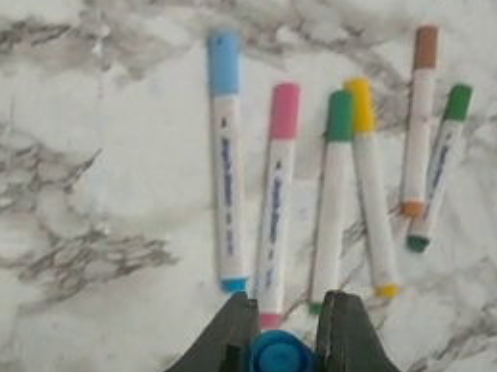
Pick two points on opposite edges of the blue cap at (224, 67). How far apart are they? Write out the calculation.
True span ≈ 3.0 cm
Endpoints: (224, 31), (224, 94)
Span in pixels = 94 − 31 = 63 px
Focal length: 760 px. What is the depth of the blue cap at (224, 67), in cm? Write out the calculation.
Depth = focal length × true span ÷ span in pixels = 760 × 3.0 ÷ 63 = 36.2 cm
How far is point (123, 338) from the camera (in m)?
0.312
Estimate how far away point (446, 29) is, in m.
0.501
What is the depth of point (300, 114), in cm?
39.7
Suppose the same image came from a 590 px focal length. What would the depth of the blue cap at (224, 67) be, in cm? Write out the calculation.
Depth = focal length × true span ÷ span in pixels = 590 × 3.0 ÷ 63 = 28.1 cm
